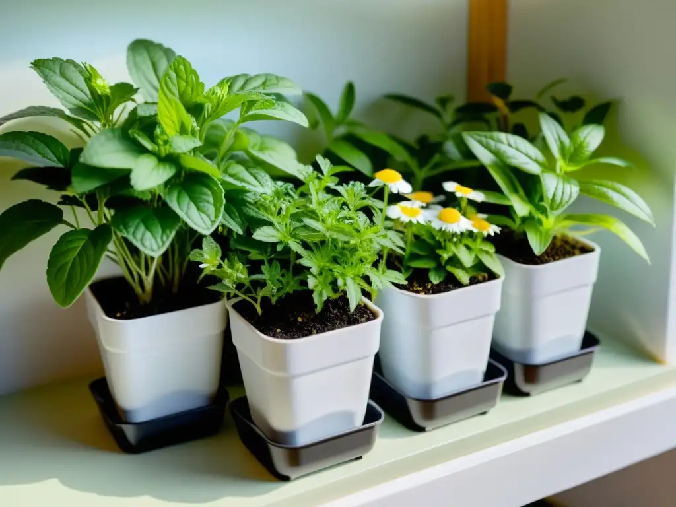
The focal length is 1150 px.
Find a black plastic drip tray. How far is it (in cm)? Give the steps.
Location: (309, 451)
Opposite edges: (242, 442), (374, 443)
Apparent size = sqrt((374 - 242)**2 + (443 - 442)**2) = 132 px
True size ~ 9.3 cm
Distance = focal length * true size / apparent size = 1150 * 9.3 / 132 = 81.0 cm
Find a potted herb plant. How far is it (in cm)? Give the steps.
Location: (306, 303)
Opposite edges: (298, 445), (318, 157)
Apparent size = sqrt((318 - 298)**2 + (445 - 157)**2) = 289 px
True size ~ 19.9 cm
Distance = focal length * true size / apparent size = 1150 * 19.9 / 289 = 79.2 cm
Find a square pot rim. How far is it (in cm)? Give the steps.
Location: (310, 337)
Opposite edges: (229, 311), (382, 320)
Apparent size = sqrt((382 - 229)**2 + (320 - 311)**2) = 153 px
True size ~ 10.7 cm
Distance = focal length * true size / apparent size = 1150 * 10.7 / 153 = 80.4 cm
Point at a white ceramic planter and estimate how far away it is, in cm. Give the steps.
Location: (306, 377)
Opposite edges: (244, 382), (371, 372)
Apparent size = sqrt((371 - 244)**2 + (382 - 372)**2) = 127 px
True size ~ 8.7 cm
Distance = focal length * true size / apparent size = 1150 * 8.7 / 127 = 78.8 cm
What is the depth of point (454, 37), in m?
1.052
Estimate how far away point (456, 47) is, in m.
1.057
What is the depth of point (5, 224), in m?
0.787
